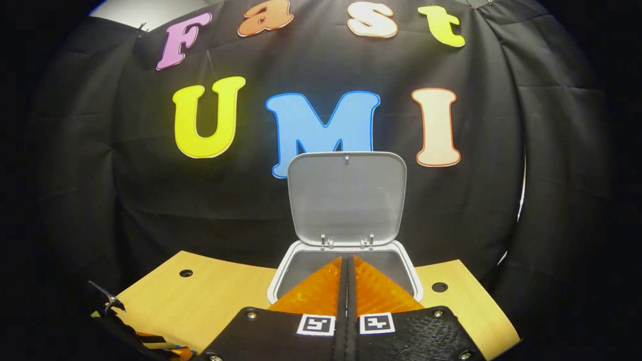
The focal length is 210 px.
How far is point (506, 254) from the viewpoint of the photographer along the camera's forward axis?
1.870ft

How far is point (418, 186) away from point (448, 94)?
389 millimetres

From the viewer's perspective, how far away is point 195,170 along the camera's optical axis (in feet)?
2.092

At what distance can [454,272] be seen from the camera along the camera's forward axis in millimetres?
561

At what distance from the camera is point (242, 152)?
2.069ft

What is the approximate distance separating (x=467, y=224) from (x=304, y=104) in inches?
30.27

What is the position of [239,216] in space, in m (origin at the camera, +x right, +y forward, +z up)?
(-0.290, 0.675, -0.146)

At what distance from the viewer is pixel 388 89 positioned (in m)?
0.569

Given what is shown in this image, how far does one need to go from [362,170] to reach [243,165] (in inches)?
17.97

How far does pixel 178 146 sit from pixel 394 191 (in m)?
0.732

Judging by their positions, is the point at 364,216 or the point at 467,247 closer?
the point at 364,216

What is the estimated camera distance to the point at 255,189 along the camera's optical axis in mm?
654

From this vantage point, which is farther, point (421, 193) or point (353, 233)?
point (421, 193)

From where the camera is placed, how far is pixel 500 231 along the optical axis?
1.939 ft

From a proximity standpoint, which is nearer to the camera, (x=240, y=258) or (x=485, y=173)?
(x=485, y=173)

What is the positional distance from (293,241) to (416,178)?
0.488 m

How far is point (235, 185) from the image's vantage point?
0.653 metres

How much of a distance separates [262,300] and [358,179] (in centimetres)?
47.9

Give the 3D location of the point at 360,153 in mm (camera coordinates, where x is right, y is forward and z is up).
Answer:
(60, 305, 47)

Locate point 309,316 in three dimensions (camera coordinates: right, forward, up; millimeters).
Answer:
(-7, 69, -65)

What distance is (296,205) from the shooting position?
0.353m
